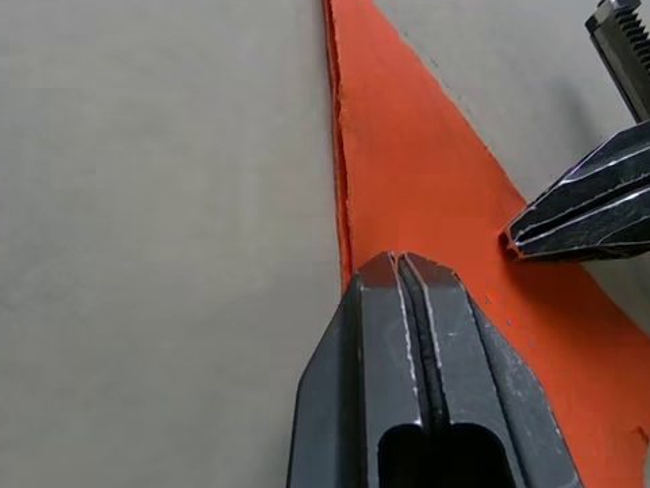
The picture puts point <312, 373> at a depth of 66 mm.
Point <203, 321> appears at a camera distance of 87 mm.
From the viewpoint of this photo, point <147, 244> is 87 mm away.
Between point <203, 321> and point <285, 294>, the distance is 16 mm.
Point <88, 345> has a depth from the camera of 78 mm.
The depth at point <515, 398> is 62 mm.
